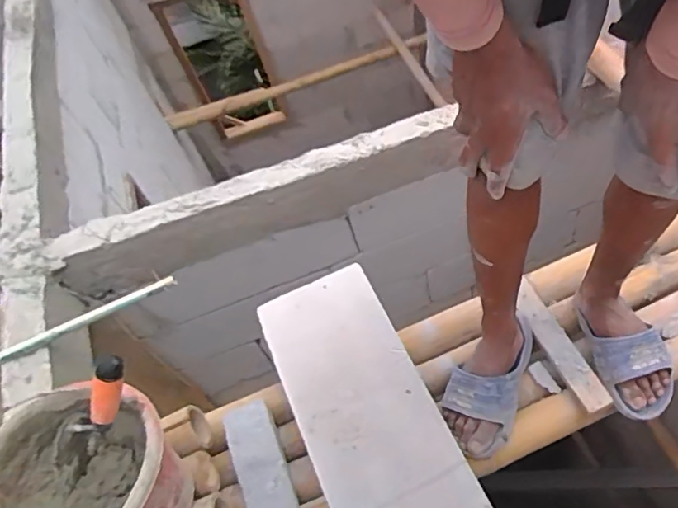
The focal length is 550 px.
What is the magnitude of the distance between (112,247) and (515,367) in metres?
0.991

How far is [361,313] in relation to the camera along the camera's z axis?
0.938 meters

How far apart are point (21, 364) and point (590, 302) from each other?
108.7 cm

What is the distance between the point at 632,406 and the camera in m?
0.761

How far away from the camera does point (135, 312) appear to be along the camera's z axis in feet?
5.048

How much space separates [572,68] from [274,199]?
1.009 m

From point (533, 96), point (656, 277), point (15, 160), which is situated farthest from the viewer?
point (15, 160)

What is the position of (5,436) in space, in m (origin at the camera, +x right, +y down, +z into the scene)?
(-0.401, 0.232, 0.759)

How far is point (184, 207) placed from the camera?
1.420 m

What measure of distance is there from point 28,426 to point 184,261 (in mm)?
728

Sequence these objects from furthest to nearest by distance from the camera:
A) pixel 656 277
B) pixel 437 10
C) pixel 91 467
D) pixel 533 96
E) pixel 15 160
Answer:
pixel 15 160 → pixel 656 277 → pixel 91 467 → pixel 533 96 → pixel 437 10

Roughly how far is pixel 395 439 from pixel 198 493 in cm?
29.5

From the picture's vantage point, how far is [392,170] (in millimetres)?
1477

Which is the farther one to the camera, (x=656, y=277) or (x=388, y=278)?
(x=388, y=278)

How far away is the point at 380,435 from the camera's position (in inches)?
31.52

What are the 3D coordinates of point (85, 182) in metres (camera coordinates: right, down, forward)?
(-0.719, -0.195, 1.858)

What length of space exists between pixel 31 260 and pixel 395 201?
84.9 centimetres

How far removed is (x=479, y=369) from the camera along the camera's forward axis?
0.835 metres

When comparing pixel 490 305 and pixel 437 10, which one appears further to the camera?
pixel 490 305

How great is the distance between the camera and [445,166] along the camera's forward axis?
4.984 ft

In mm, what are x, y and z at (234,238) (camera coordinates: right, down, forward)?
(-249, -30, 1494)

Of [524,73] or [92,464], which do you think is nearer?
[524,73]

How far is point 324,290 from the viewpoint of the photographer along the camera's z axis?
98.7 cm
